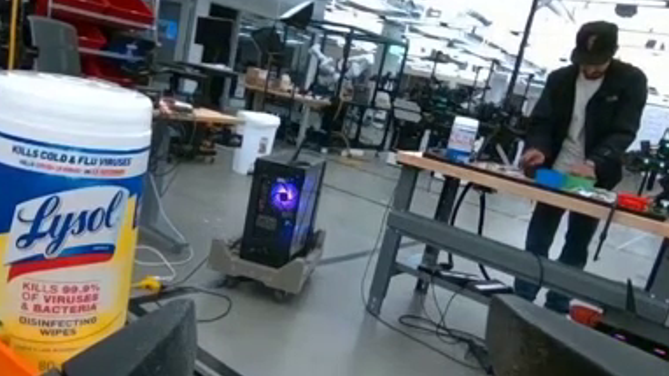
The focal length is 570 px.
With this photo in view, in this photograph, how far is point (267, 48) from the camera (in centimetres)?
505.8

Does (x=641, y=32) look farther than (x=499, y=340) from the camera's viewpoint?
Yes

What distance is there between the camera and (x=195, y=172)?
460.2cm

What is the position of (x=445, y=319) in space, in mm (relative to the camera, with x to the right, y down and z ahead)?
(566, 680, 2949)

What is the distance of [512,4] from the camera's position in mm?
4816

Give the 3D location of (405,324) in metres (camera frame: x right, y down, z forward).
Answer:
(0.338, 0.664, 2.757)

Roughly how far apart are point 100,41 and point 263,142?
135.1 cm

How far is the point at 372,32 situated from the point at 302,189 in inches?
109.73

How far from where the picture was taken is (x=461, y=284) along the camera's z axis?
277.5 cm

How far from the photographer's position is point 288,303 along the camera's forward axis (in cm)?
268.9

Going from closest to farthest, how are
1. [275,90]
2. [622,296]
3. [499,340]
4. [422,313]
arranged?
1. [499,340]
2. [622,296]
3. [422,313]
4. [275,90]

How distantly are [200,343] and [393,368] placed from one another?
78.7 cm

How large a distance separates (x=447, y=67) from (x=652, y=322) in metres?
3.33

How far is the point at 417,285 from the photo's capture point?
3308 millimetres

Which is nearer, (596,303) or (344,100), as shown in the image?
(596,303)

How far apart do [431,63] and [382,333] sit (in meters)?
3.02

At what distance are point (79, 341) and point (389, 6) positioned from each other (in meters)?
5.12

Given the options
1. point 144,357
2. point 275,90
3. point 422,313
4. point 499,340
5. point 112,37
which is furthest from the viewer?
point 275,90

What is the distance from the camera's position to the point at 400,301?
301.3 cm

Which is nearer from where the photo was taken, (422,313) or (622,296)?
(622,296)

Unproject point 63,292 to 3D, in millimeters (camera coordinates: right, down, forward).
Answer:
(-170, 66, 339)

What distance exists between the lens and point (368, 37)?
5126 millimetres

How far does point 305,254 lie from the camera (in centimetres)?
299.4
